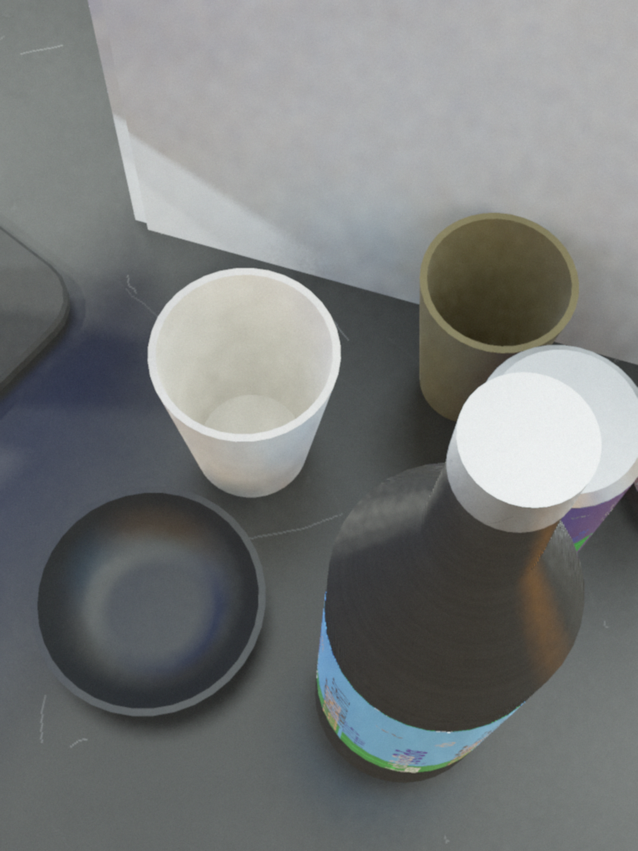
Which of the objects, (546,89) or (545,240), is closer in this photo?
(546,89)

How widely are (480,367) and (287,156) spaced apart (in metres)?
0.124

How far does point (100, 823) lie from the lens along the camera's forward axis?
50.1cm

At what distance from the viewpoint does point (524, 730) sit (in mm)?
520

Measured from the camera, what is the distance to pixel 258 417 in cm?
56.9

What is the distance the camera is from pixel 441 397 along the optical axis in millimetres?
554

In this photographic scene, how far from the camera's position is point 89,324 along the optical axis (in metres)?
0.590

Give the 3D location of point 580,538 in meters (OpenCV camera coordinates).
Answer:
(0.105, 0.045, 0.480)

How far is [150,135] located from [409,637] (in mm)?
299

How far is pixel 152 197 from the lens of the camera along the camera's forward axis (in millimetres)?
581

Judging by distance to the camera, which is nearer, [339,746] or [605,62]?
[605,62]

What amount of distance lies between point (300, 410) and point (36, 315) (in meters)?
0.138

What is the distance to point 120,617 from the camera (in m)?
0.530

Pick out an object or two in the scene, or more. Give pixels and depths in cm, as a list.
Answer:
- bowl (148, 601): 53.3 cm
- bottle (457, 584): 29.9 cm

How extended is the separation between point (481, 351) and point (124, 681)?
208 mm

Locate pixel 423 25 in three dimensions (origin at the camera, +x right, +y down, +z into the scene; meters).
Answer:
(0.037, -0.141, 0.420)

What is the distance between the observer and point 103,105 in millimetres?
640

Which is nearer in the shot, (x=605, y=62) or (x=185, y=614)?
(x=605, y=62)
